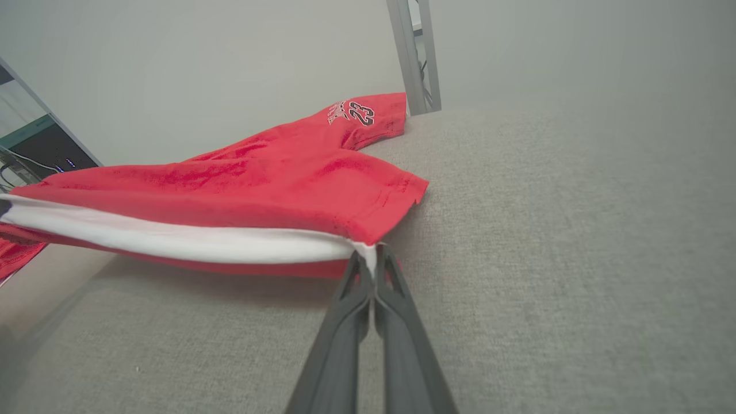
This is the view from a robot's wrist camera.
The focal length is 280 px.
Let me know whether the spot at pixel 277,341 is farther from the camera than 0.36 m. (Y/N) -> N
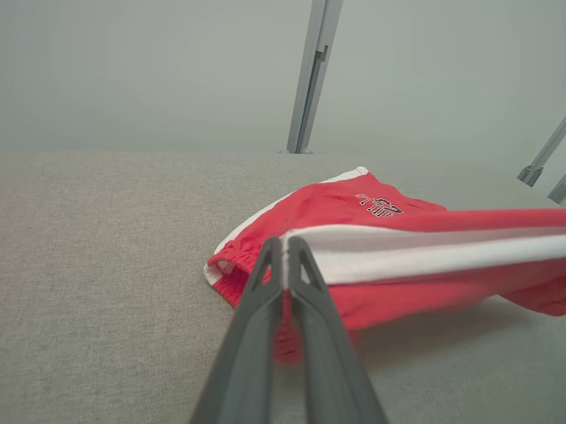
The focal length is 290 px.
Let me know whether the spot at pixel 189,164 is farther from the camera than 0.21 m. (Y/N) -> Y
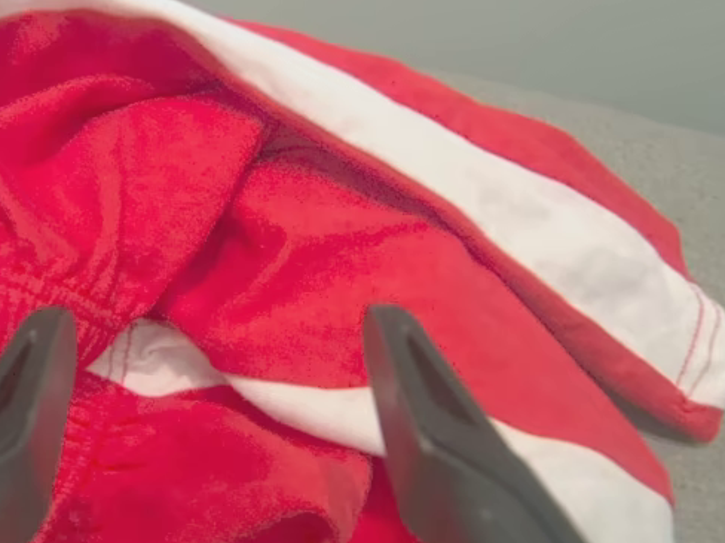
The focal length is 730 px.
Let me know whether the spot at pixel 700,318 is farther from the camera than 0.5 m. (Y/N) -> N
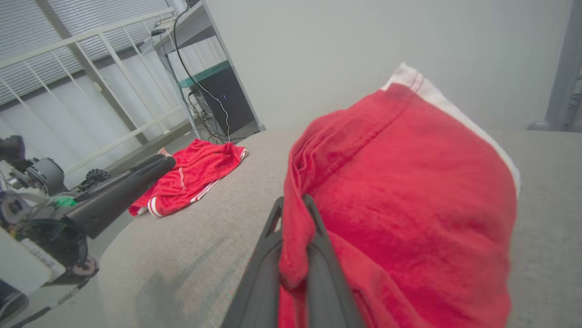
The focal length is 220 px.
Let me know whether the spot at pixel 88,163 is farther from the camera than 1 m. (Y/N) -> Y
